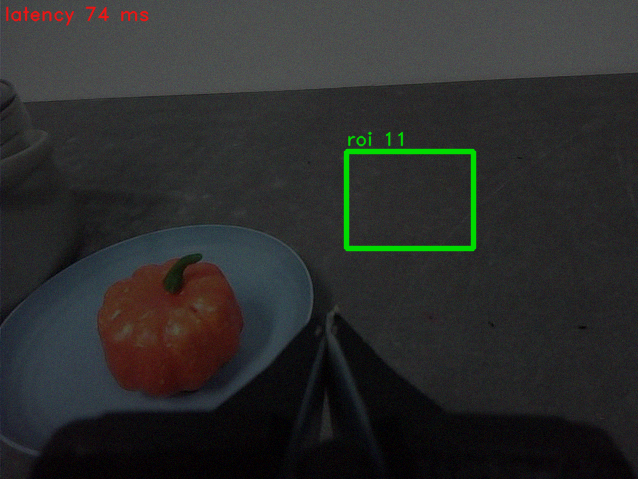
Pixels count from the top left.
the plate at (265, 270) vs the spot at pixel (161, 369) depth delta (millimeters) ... 109
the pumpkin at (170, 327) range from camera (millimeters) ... 230
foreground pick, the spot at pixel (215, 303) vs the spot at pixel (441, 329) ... spot at pixel (215, 303)
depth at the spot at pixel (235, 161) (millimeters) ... 533
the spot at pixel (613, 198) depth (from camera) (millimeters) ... 384
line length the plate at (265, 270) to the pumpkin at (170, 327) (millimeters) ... 115
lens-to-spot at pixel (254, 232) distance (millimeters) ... 353
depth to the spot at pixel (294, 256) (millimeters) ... 323
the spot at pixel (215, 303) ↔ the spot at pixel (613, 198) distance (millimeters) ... 342
